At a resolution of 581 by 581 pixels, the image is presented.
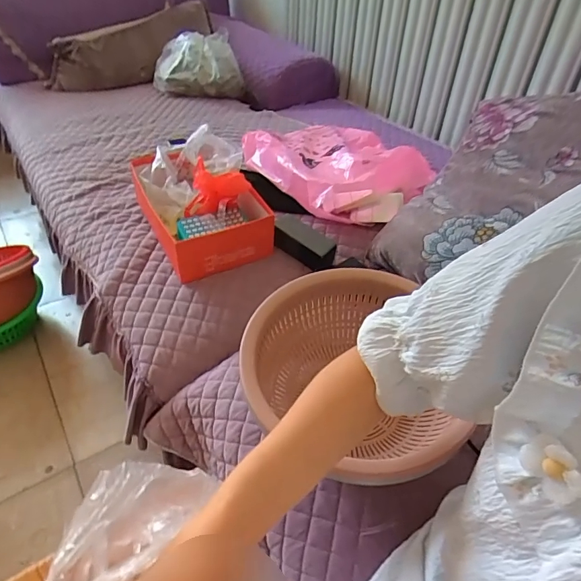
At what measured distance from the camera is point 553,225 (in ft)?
0.81

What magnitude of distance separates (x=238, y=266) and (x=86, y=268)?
0.32 m

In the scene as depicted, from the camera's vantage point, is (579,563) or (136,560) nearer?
(579,563)

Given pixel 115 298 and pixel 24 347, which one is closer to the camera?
pixel 115 298

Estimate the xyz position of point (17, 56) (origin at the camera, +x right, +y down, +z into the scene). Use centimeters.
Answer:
(-93.3, -79.8, 147.4)

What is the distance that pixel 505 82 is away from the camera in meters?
1.02

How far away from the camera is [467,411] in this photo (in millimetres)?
333

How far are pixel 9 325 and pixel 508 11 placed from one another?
1.45 meters

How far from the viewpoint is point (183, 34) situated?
138.6 centimetres

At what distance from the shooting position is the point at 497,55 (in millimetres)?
1037

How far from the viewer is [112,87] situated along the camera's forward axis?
154.7cm

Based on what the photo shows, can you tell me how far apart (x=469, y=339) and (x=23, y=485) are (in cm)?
104.1

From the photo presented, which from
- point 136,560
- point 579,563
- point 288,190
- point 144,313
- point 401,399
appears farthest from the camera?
point 288,190

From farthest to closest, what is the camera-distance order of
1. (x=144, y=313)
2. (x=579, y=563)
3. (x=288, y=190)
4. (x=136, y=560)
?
(x=288, y=190) → (x=144, y=313) → (x=136, y=560) → (x=579, y=563)

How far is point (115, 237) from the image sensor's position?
880mm

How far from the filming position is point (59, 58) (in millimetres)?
1422

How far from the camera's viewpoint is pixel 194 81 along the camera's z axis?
1402 millimetres

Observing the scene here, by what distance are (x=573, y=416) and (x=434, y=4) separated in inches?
45.85

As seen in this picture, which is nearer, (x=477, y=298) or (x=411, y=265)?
(x=477, y=298)

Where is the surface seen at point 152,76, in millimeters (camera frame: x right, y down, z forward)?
(-480, -744, 1500)

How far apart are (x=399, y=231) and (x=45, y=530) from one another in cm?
92.2

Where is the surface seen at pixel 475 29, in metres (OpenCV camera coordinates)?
(0.450, -0.634, 1.049)

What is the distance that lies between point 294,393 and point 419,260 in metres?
0.30
